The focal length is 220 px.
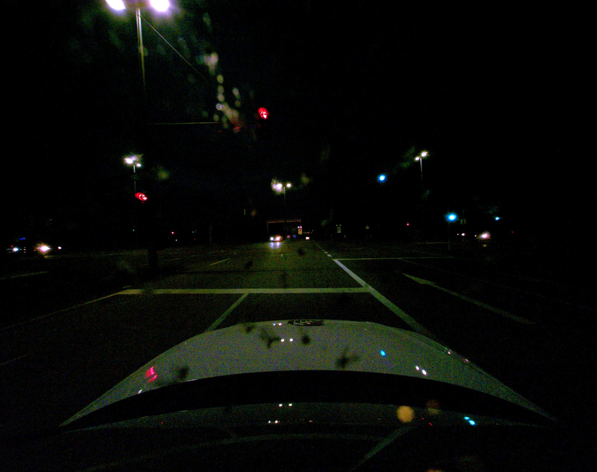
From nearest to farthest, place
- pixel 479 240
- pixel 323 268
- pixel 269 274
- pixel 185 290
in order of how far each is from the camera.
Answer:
pixel 185 290, pixel 269 274, pixel 323 268, pixel 479 240

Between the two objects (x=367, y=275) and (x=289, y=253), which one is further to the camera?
(x=289, y=253)

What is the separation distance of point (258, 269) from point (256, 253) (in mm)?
9741

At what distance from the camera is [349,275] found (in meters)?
8.11

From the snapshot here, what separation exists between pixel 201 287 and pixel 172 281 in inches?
70.2

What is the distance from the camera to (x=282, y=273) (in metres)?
8.96

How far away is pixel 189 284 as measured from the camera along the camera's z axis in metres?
7.15

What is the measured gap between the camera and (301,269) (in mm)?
10083

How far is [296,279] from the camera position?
766cm

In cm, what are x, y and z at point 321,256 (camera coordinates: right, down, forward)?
(133, 150, 1561)

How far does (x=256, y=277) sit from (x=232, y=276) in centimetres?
98

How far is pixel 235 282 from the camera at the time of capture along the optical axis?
739cm

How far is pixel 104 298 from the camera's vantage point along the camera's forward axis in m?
5.73

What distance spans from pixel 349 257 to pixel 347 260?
5.37 ft

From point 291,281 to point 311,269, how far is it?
7.98ft

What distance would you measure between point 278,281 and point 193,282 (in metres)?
2.86

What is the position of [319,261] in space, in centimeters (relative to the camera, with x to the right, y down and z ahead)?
(95, 151, 1257)

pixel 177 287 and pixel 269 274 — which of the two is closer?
pixel 177 287

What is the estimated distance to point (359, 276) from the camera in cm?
794

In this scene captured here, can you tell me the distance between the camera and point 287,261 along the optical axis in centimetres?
1302

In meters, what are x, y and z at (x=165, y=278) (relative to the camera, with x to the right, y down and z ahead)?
(-5.09, 1.61, 8.31)

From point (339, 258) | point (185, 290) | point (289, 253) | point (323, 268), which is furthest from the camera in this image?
point (289, 253)

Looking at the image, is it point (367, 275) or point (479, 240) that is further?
point (479, 240)
